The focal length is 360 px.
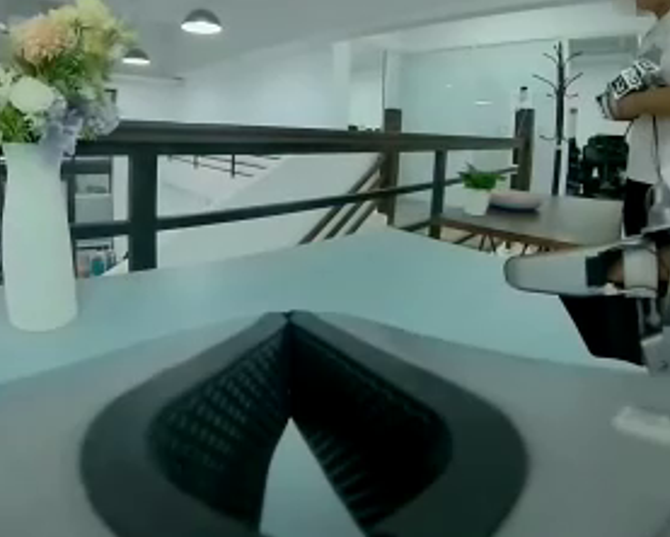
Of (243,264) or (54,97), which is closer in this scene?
(54,97)

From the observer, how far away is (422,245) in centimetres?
92.6

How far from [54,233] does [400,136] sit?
1.262 meters

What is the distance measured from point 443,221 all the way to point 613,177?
4997 mm

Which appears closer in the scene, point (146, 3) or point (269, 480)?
point (269, 480)

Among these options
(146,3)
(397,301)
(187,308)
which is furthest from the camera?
(146,3)

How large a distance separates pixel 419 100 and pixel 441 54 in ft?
2.289

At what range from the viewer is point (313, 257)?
79.0 centimetres

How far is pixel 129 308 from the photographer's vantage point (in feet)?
1.629

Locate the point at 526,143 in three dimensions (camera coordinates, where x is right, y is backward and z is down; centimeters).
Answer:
(156.2, -271.6, -90.2)

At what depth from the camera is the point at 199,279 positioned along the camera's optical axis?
0.627 meters

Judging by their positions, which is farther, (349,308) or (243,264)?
(243,264)

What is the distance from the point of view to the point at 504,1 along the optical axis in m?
2.402

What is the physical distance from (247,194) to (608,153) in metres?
5.078

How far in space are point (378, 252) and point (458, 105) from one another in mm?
4284

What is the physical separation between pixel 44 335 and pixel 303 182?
2649 mm

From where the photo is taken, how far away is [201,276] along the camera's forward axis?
0.638 meters

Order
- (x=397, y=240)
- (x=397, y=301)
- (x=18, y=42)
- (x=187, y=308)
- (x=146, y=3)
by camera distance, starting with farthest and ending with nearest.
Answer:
(x=146, y=3) > (x=397, y=240) > (x=397, y=301) > (x=187, y=308) > (x=18, y=42)

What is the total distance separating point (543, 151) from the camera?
2992mm

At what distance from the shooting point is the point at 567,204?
163.0cm

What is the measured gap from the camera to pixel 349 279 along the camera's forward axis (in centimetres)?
70.4

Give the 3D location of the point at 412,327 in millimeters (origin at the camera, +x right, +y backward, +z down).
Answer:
(110, -548, 86)

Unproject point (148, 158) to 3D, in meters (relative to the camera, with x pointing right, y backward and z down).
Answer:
(-0.412, -0.719, -0.225)
